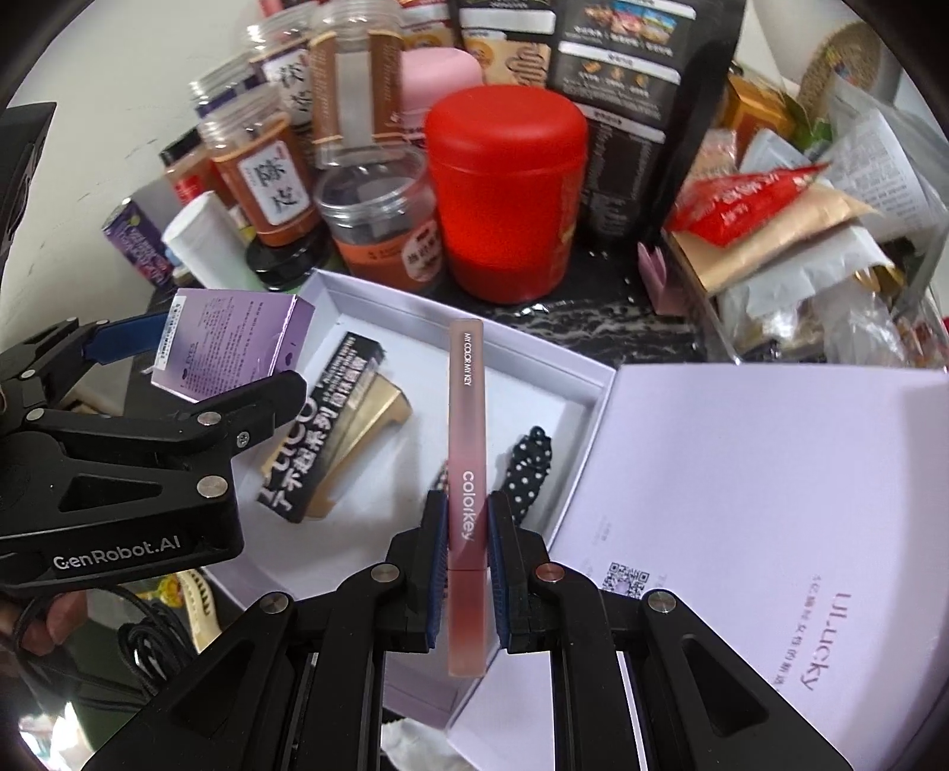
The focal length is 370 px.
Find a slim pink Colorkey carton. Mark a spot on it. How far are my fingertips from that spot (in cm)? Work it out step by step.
Where the fingertips would meet: at (470, 505), depth ≈ 12.9 cm
Slim pink Colorkey carton: at (466, 451), depth ≈ 12.0 cm
Forward = object depth - fingertip depth = 12.0 - 12.9 = -0.9 cm
Right of the fingertips ≈ -0.1 cm
Down from the fingertips ≈ -2.1 cm
Distance = √(forward² + right² + down²) = √((-0.9)² + (-0.1)² + (-2.1)²) = 2.3 cm
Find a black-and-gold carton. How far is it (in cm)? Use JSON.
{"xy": [333, 427], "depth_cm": 19.2}
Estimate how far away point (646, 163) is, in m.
0.19
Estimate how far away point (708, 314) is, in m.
0.22
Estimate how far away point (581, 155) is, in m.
0.17
